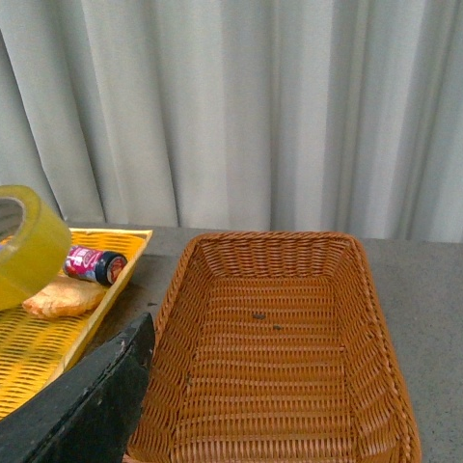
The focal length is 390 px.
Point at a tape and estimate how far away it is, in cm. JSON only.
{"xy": [13, 204], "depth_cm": 33.0}
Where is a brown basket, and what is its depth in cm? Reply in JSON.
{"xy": [276, 368], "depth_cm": 41.5}
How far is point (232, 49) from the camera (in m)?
0.543
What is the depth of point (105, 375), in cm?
7.9
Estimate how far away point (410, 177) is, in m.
0.658
